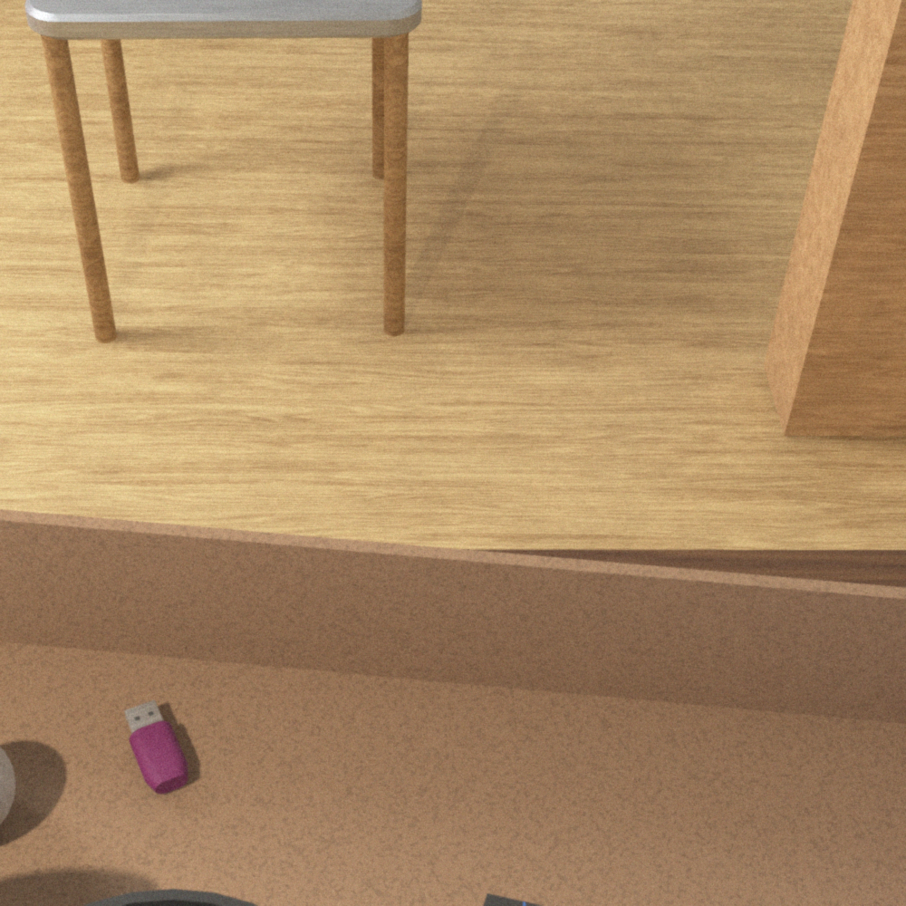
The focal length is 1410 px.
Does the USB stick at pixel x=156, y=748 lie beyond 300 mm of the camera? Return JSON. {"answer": true}
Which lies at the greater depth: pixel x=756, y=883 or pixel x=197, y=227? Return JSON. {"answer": "pixel x=197, y=227"}
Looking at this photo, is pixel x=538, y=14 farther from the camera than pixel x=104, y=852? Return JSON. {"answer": true}
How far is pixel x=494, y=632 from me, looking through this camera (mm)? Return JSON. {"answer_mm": 530}
